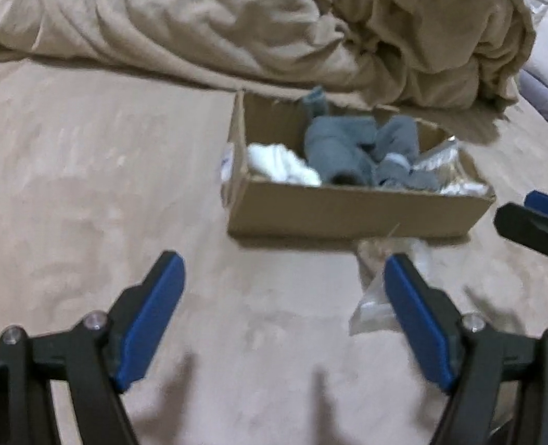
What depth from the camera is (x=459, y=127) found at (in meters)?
0.520

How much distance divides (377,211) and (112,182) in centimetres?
22.9

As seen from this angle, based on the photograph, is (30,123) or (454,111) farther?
(454,111)

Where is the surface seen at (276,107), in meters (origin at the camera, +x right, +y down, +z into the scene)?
(0.002, -0.110, 0.293)

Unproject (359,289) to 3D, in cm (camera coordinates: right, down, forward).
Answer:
(6.9, 5.6, 25.1)

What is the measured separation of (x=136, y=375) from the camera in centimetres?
7.5

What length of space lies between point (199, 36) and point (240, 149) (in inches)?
9.62

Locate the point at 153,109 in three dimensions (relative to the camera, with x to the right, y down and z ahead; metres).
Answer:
(-0.146, -0.131, 0.347)

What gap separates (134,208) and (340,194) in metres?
0.165

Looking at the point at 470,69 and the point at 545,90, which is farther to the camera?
the point at 545,90

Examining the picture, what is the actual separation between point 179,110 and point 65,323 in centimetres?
27.6

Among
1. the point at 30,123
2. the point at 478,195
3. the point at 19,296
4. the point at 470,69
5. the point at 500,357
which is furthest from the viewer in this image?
the point at 470,69

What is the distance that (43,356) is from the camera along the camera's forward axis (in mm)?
66

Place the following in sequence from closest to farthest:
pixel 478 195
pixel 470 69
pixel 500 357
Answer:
1. pixel 500 357
2. pixel 478 195
3. pixel 470 69

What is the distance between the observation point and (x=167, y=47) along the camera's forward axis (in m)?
0.375

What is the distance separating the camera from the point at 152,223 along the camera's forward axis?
9.56 inches

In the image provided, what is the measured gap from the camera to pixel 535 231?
126 millimetres

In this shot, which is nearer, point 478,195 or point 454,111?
point 478,195

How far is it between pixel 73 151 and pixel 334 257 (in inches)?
10.81

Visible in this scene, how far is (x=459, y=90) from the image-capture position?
1.682 feet

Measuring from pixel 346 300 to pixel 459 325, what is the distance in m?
0.169

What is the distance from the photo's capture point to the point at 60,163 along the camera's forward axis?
26.1 cm

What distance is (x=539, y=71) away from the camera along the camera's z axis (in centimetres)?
86.7
